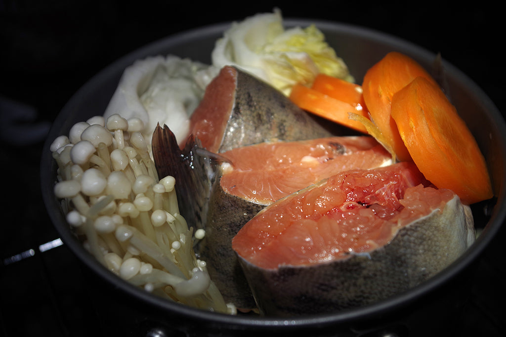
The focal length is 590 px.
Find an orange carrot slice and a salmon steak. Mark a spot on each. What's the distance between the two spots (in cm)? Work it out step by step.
Orange carrot slice: at (441, 141), depth ≈ 22.5 cm
Salmon steak: at (351, 241), depth ≈ 20.5 cm
Difference in the image plane ≈ 5.2 cm
Depth difference = 22.5 - 20.5 = 2.0 cm
Total distance = √(difference in the image plane² + depth difference²) = √(5.2² + 2.0²) = 5.6 cm
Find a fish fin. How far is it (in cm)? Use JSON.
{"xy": [185, 173], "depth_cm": 24.8}
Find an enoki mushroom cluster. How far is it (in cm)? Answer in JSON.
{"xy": [131, 211], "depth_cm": 21.7}
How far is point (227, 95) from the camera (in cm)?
26.9
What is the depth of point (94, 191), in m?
0.21
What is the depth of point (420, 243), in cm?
20.6
